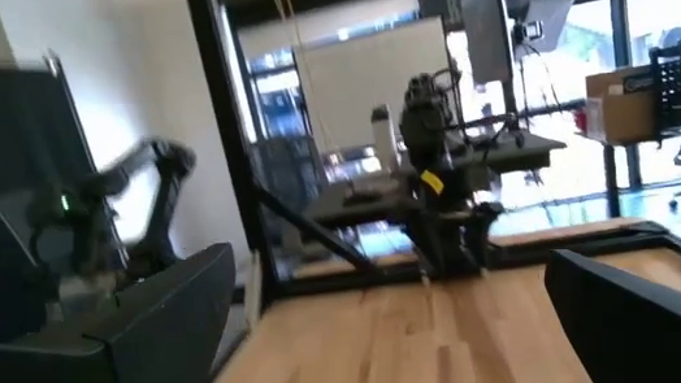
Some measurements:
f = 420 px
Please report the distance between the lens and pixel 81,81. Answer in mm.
2552
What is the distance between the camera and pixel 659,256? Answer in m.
0.663
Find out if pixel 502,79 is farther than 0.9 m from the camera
Yes
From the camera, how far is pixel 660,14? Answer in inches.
128.5
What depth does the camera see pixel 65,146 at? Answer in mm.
2076
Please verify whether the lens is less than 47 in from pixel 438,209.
Yes
